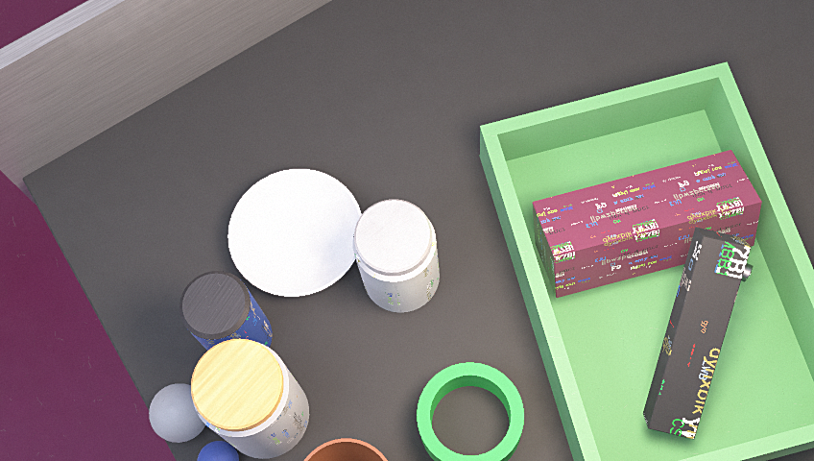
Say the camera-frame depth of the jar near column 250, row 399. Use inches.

36.4

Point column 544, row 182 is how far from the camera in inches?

44.7

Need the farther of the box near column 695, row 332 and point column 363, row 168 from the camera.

point column 363, row 168

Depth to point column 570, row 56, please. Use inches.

46.9

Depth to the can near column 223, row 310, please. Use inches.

38.7

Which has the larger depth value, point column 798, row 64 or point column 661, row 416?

point column 798, row 64

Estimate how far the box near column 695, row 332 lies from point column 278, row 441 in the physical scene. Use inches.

15.6

